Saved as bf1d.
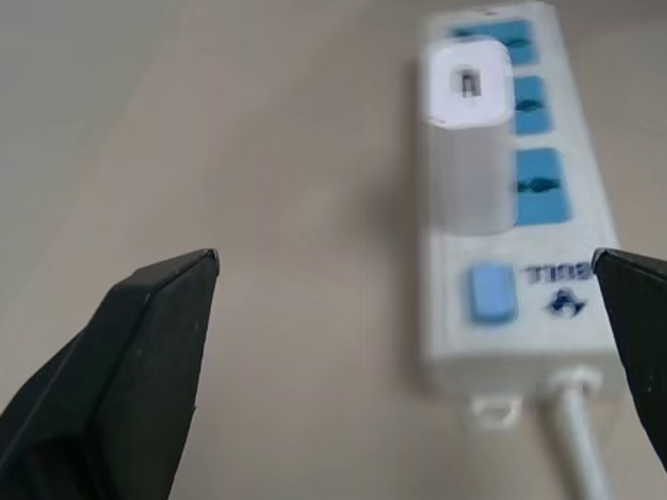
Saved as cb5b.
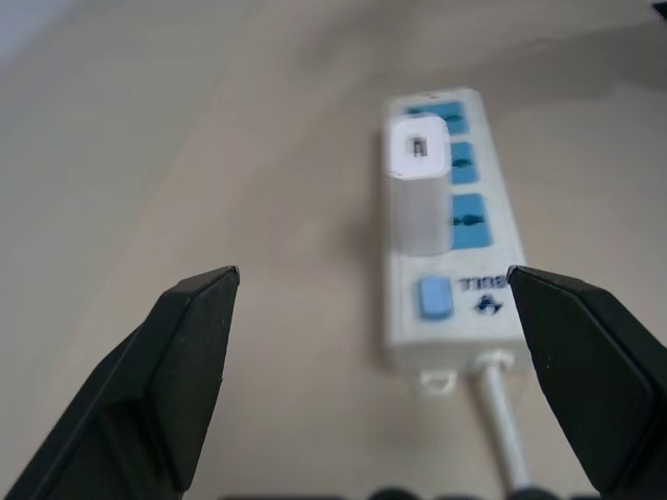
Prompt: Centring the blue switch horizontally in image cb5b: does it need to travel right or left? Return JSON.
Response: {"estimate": "left"}

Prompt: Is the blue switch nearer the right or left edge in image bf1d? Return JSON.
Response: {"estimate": "right"}

